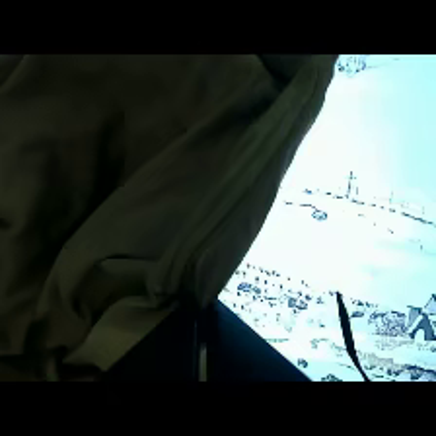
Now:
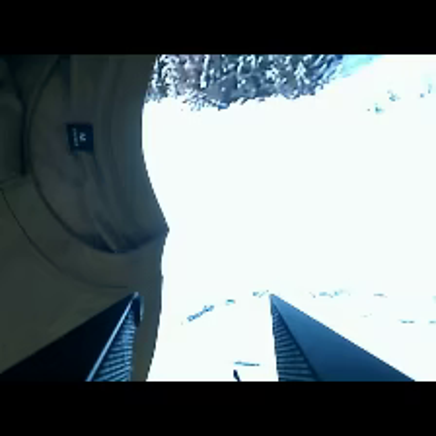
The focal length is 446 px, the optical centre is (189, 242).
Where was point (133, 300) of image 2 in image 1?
on the gripper
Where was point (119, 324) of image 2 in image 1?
on the gripper
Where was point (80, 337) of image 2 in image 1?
on the gripper
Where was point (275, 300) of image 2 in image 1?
on the gripper
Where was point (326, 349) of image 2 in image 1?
on the gripper
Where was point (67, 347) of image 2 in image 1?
on the gripper
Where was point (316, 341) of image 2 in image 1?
on the gripper
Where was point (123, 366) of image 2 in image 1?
on the gripper
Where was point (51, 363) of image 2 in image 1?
on the gripper
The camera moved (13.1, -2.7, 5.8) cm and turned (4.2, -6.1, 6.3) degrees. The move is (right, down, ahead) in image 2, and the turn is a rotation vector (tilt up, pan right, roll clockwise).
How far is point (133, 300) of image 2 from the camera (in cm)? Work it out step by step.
In image 1: it moves with the camera, so can't triangulate
Depth ≈ 15.7 cm
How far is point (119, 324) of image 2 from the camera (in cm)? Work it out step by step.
In image 1: it moves with the camera, so can't triangulate
Depth ≈ 13.6 cm
